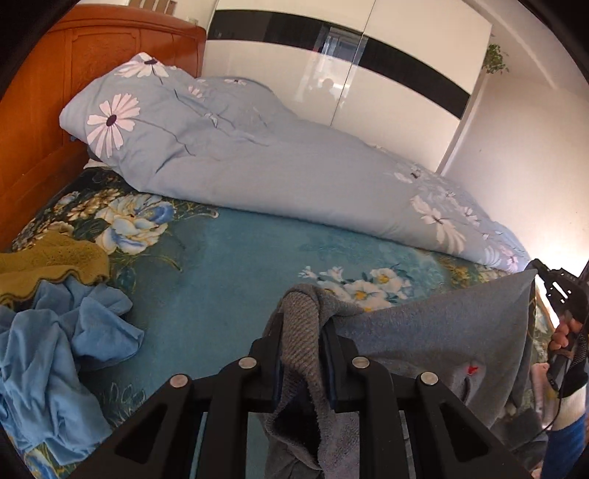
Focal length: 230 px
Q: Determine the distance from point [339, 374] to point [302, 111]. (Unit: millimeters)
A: 1736 mm
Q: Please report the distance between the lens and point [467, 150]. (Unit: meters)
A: 2.376 m
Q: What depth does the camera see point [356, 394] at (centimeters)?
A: 6.5 cm
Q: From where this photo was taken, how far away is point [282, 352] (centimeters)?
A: 8.7 cm
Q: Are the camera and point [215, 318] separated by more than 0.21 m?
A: yes
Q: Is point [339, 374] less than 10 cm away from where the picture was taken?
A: yes
